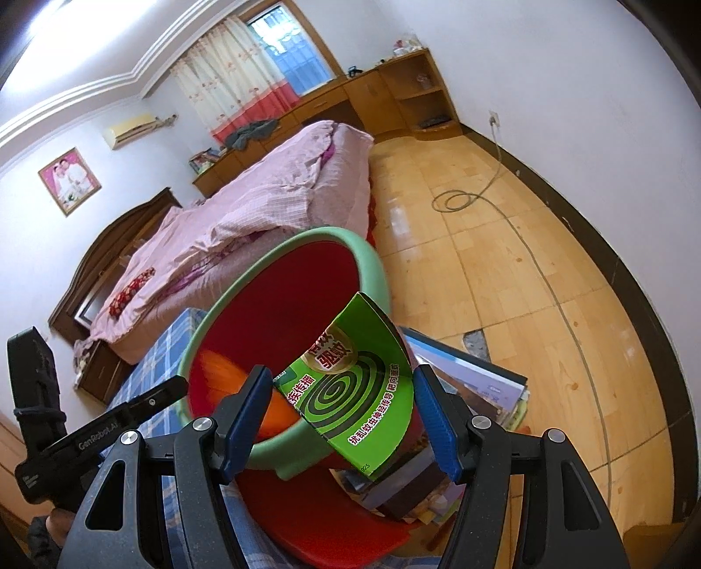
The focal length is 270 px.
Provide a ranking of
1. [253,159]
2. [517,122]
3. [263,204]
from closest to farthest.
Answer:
[263,204]
[517,122]
[253,159]

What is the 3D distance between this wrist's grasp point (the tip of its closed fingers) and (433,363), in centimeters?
32.2

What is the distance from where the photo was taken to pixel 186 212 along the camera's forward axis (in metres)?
2.261

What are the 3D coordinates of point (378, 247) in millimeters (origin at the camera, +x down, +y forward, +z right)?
(-246, 1263, 161)

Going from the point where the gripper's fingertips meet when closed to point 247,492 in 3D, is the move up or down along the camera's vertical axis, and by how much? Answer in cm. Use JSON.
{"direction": "down", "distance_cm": 13.1}

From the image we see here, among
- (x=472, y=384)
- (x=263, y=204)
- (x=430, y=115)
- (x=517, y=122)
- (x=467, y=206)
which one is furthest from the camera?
(x=430, y=115)

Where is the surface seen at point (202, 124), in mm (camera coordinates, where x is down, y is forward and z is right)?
(-2360, 2725, -1917)

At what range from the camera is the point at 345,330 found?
12.8 cm

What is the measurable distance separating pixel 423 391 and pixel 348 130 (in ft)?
6.826

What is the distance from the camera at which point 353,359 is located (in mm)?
128

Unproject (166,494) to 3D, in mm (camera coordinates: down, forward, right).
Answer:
(202, 177, -184)

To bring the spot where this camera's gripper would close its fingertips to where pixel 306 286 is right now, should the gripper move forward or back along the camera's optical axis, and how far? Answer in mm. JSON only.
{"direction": "forward", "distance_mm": 207}

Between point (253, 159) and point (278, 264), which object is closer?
point (278, 264)

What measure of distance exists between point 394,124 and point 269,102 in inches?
59.57

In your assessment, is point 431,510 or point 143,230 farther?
point 143,230

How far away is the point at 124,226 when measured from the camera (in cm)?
195.2

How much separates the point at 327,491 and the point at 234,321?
0.263 metres

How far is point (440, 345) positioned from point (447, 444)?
40.1 centimetres

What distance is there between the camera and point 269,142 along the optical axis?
2632 mm

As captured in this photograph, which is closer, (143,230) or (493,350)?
(493,350)

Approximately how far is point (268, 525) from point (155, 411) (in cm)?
12.7

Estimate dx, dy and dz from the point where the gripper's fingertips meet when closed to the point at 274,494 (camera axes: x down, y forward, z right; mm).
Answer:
(155, 81, -70)

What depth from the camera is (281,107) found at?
2527 mm

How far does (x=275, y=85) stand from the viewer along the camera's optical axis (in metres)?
2.328

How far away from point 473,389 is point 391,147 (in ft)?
8.117

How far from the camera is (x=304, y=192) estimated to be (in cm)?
75.1

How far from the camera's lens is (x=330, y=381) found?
122 mm
